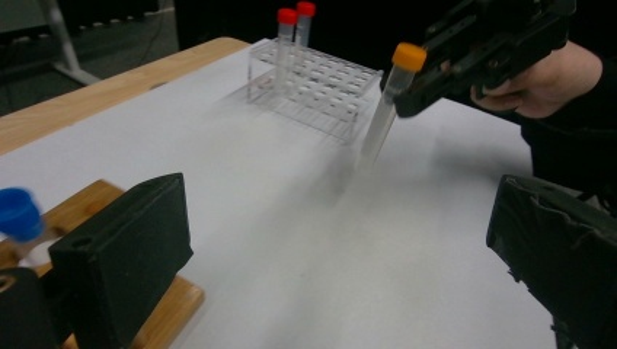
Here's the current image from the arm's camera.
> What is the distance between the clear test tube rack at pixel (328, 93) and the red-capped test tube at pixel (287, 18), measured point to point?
About 3.7 inches.
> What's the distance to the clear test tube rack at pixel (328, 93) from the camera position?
About 14.7 inches.
